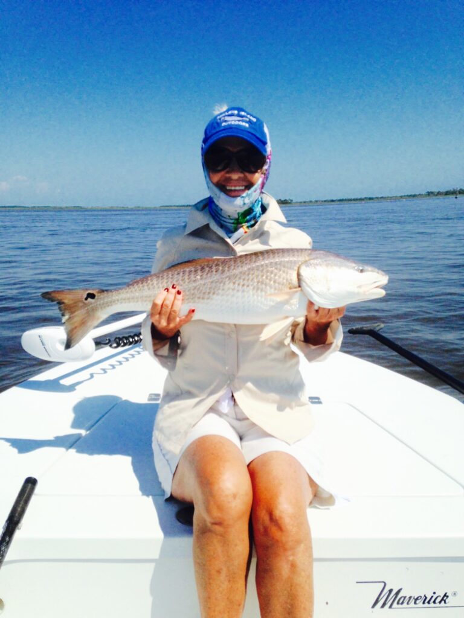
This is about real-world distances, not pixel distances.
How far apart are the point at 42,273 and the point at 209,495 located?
15.1 meters

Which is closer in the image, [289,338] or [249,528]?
[249,528]

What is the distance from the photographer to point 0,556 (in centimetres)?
205

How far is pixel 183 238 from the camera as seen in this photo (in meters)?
2.97

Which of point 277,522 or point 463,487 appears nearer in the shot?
point 277,522

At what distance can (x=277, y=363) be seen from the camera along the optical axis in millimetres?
2748

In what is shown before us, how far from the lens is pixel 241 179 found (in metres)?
2.81

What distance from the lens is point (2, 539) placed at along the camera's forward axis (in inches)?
82.9

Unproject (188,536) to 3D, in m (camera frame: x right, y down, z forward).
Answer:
(-0.22, 1.13, 2.22)

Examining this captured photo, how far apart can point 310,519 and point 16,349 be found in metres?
8.25

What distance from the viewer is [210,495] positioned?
81.5 inches

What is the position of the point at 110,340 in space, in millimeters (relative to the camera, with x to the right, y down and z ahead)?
(-1442, 369, 5320)

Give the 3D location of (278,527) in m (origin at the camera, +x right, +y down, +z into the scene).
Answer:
(0.21, 0.97, 2.00)

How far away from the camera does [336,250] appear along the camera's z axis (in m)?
19.6

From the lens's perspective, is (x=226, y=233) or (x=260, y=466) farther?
(x=226, y=233)

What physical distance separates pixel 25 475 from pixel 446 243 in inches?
857

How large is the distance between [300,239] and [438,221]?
1409 inches

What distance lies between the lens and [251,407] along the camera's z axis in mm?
2619

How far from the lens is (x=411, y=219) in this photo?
1511 inches

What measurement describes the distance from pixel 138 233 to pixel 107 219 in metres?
34.8
